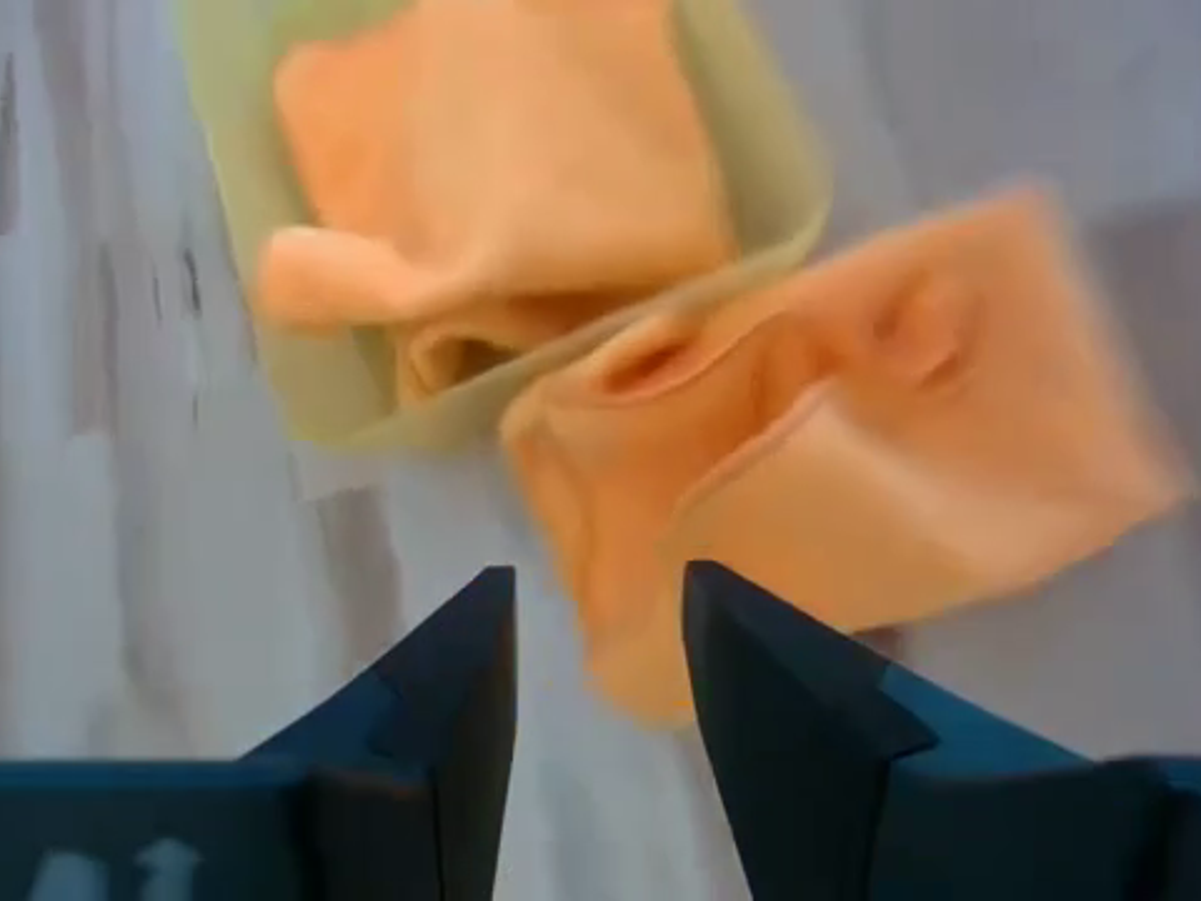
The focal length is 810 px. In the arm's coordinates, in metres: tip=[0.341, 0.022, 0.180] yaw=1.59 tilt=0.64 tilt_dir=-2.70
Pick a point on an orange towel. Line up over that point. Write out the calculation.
Orange towel: pixel (866, 434)
Where the gripper would land: (706, 630)
Error right in the picture ≈ 0.053 m
Error up in the picture ≈ 0.056 m
Picture right, in the arm's axes = (cos(yaw), sin(yaw)) = (cos(1.59), sin(1.59)) = (-0.019, 1.000)
Picture up, in the arm's axes = (-sin(yaw), cos(yaw)) = (-1.000, -0.019)
Move = error right × picture right + error up × picture up = 0.053 × (-0.019, 1.000) + 0.056 × (-1.000, -0.019) = (-0.057, 0.052) m
New position = tip + move = (0.341, 0.022) + (-0.057, 0.052) = (0.284, 0.074) m
Length of the move = √((-0.057)² + 0.052²) = 0.077 m
Lined up before moving (within 0.02 m)? 0.077 ≥ 0.02, so no
